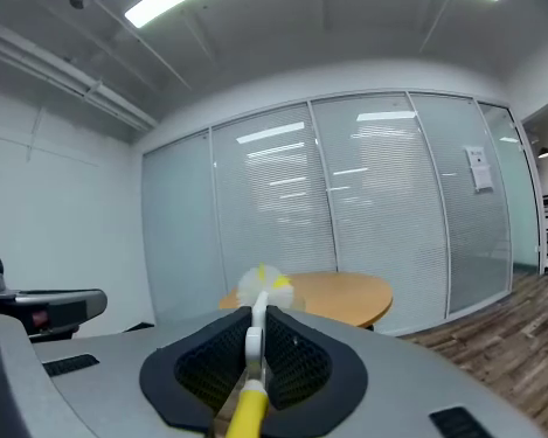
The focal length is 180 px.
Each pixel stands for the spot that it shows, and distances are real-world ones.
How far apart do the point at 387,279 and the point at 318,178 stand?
104.2 centimetres

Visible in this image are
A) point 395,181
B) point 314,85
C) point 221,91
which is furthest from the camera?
point 221,91

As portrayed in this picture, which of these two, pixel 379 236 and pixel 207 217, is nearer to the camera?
pixel 379 236

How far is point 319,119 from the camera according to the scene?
1519mm

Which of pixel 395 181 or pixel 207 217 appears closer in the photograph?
pixel 395 181

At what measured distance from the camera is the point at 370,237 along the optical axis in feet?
4.519

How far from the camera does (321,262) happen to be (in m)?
1.441

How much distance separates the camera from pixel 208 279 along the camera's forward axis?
5.285ft

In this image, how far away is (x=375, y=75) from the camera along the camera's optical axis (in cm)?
142.3

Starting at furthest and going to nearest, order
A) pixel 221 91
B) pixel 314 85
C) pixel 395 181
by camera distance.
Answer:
pixel 221 91 > pixel 314 85 > pixel 395 181

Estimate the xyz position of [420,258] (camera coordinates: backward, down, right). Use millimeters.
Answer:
(-1280, 335, 1253)

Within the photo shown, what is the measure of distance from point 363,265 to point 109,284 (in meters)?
2.455

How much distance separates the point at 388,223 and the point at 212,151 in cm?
178.4

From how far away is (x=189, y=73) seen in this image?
1.811m

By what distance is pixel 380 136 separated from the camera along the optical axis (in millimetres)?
1407

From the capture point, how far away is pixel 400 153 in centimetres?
136.5

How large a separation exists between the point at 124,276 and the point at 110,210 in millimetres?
747

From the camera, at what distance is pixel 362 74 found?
144.8cm

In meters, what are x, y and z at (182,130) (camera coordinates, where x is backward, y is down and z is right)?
(-1.770, -1.041, -1.044)

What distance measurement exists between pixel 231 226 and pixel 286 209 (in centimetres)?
52.6

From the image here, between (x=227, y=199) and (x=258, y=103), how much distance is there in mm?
1044

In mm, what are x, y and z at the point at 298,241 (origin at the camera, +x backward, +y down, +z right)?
(-1488, 187, 209)

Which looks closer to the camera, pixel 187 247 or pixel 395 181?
pixel 395 181
